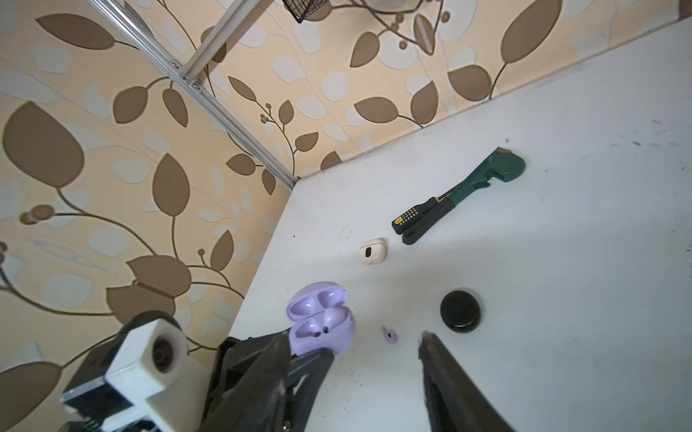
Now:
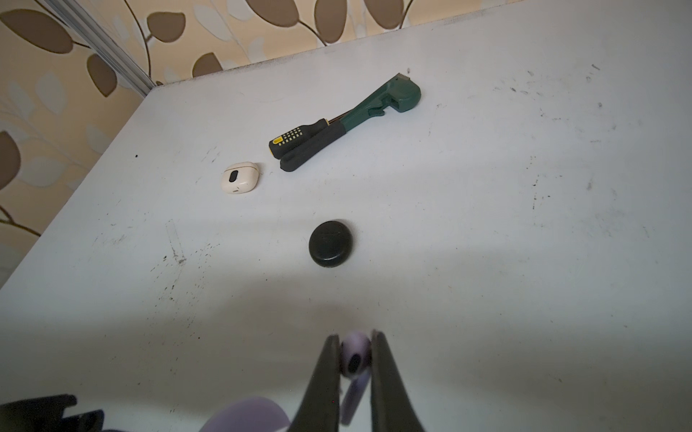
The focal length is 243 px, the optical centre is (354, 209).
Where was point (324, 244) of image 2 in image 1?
[455, 312]
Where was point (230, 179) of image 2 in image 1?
[366, 254]
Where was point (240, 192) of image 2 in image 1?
[374, 263]
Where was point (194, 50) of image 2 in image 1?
[323, 152]
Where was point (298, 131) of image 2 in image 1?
[414, 211]
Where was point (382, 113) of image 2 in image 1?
[487, 185]
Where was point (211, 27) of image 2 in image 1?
[334, 136]
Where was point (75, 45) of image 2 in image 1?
[256, 167]
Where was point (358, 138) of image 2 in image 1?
[468, 210]
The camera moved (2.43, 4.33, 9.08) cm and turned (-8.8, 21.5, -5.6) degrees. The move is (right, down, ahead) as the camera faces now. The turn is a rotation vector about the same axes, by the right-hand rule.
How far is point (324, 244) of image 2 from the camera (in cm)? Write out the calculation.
In image 1: (455, 312)
Lens distortion: small
With the camera's turn undone = (455, 312) rotated by (8.8, -21.5, 5.6) degrees = (349, 269)
Parallax in x = 349 - 324 = 25 px
Pixels from centre = 349 - 354 = -5 px
Depth = (focal length * move right - pixels from centre * move ahead) / parallax = (243 * 2.43 - (-5) * 9.08) / 25 = (590.49 - (-45.4)) / 25 = 635.89 / 25 = 25.4 cm
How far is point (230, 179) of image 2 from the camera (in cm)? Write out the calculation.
In image 1: (366, 254)
Lens distortion: small
With the camera's turn undone = (366, 254) rotated by (8.8, -21.5, 5.6) degrees = (270, 214)
Parallax in x = 270 - 230 = 40 px
Pixels from centre = 270 - 354 = -84 px
Depth = (focal length * move right - pixels from centre * move ahead) / parallax = (243 * 2.43 - (-84) * 9.08) / 40 = (590.49 - (-762.72)) / 40 = 1353.21 / 40 = 33.8 cm
